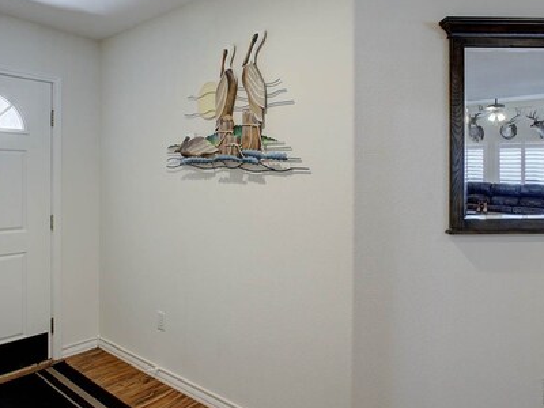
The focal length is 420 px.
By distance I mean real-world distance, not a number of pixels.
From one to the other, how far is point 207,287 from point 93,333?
133 cm

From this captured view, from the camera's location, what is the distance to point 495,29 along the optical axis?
183 centimetres

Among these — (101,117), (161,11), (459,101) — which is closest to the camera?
(459,101)

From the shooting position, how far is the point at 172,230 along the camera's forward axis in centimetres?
266

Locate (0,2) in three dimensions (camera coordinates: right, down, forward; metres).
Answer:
(-1.65, -1.23, 2.38)

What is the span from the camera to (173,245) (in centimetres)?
266

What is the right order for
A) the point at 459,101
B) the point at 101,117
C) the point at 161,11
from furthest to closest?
the point at 101,117
the point at 161,11
the point at 459,101

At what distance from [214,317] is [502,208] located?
5.24ft

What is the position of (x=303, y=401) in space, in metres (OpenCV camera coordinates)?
(0.15, 0.96, 2.12)

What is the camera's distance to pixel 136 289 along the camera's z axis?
115 inches

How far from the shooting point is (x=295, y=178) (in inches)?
81.6

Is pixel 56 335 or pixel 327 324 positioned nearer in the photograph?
pixel 327 324

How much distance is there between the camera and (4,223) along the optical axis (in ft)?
8.78

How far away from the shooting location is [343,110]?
189 centimetres

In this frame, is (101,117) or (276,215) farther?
(101,117)

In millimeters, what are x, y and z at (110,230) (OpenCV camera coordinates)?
(-1220, 196, 3110)

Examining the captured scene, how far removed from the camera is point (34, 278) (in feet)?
9.35

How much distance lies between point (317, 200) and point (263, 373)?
0.98 metres

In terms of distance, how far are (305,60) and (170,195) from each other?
1225 millimetres

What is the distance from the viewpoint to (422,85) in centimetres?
189

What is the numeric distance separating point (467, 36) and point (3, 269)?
2999mm

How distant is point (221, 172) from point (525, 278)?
5.12ft

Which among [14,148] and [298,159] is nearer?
[298,159]
